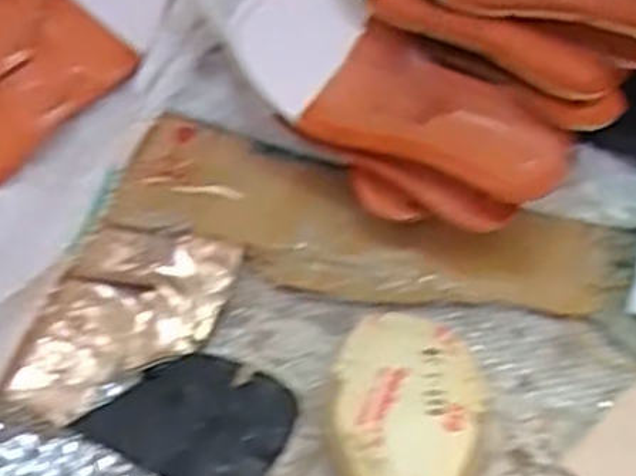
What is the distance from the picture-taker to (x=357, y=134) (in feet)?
1.892

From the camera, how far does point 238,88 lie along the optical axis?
2.296 feet

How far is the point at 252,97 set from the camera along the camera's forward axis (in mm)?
698

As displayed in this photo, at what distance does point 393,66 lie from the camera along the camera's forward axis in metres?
0.602

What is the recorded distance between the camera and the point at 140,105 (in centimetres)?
68.9

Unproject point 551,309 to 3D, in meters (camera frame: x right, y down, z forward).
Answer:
(0.142, 0.043, 0.545)

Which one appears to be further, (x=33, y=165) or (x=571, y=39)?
(x=33, y=165)

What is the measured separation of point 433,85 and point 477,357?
0.184 metres

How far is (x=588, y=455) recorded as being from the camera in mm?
476

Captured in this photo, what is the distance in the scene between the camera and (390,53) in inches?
23.97

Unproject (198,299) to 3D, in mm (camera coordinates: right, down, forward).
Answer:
(-73, 37, 567)

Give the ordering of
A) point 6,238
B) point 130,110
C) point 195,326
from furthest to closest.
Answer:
point 130,110
point 6,238
point 195,326

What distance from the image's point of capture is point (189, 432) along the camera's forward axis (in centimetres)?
51.0

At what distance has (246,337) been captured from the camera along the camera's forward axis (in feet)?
1.819

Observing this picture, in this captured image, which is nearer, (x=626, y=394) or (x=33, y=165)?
(x=626, y=394)

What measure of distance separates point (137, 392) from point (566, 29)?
0.355m

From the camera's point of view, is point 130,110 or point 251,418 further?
point 130,110

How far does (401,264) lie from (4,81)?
326 mm

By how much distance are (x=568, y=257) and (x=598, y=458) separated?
0.444ft

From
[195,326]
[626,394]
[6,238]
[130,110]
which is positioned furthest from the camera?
[130,110]

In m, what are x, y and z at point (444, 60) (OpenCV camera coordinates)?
(0.085, -0.119, 0.604)

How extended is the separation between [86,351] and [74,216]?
0.101 meters

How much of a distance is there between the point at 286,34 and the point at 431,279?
21.4 centimetres
